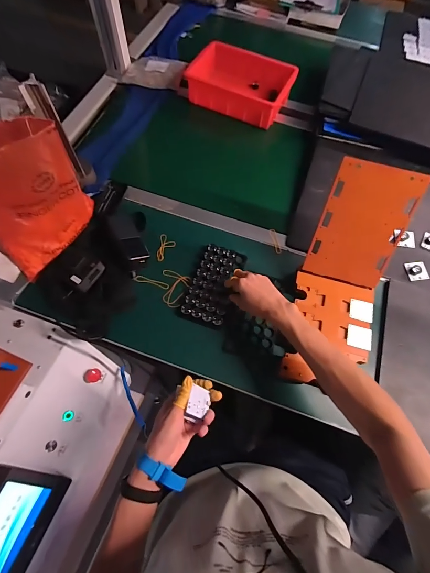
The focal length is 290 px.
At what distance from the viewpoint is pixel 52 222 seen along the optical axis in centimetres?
65.9

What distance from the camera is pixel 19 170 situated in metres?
0.496

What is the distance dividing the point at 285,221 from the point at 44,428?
70.0 cm

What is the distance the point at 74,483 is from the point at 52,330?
1.042 feet

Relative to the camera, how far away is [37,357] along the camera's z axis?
1.969ft

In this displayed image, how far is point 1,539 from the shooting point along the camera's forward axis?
1.677 feet

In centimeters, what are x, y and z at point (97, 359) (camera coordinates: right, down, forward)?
(-25.8, 16.0, 64.3)

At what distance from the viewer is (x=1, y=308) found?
0.621m

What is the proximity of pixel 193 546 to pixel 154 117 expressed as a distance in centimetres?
95.5

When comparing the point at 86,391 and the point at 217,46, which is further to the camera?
the point at 217,46

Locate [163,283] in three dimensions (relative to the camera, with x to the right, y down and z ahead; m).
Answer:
(-0.116, -0.006, 0.661)

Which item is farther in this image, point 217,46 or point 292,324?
point 217,46

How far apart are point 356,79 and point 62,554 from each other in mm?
1382

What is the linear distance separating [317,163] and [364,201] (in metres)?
0.285

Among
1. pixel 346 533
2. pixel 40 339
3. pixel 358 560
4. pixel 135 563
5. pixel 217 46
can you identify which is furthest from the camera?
pixel 217 46

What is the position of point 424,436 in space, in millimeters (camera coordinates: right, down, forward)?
(383, 274, 536)

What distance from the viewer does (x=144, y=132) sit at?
85.4cm

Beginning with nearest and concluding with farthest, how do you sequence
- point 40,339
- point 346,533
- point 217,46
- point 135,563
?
point 135,563, point 346,533, point 40,339, point 217,46

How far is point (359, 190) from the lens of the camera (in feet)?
1.807

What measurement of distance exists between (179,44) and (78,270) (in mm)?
896

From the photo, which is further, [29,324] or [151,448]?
[29,324]

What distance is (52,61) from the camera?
1454 millimetres

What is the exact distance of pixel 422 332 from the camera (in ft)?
2.069
